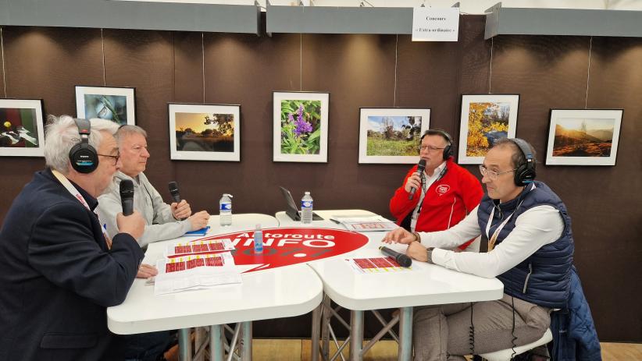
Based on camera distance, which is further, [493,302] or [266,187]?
[266,187]

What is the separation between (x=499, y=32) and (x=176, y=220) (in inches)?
132

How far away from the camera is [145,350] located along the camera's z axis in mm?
2086

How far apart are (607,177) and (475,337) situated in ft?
9.81

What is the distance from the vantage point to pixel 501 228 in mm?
1965

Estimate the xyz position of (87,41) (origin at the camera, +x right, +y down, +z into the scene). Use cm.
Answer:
(-232, -138, 348)

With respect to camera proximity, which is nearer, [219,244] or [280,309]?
[280,309]

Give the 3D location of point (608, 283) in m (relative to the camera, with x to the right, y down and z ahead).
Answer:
(3.05, 1.09, 3.71)

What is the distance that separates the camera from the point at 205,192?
3664 mm

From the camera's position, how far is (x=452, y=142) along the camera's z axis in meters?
3.32

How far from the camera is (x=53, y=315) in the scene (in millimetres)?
1337

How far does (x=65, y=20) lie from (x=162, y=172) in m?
1.60

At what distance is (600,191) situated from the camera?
3.66 metres

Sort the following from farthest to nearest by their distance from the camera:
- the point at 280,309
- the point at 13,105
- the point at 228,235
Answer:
the point at 13,105
the point at 228,235
the point at 280,309

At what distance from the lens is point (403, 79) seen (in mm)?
3621

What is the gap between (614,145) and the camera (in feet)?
11.8

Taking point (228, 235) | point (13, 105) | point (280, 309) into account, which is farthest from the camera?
point (13, 105)

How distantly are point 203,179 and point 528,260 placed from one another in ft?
9.76

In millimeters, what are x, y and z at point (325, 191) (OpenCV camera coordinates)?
(46, 116, 3719)

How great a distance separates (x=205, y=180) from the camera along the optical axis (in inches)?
144

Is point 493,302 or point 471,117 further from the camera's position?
point 471,117

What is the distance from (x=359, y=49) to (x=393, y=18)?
1.49 feet

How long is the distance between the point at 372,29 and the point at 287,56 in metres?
0.88
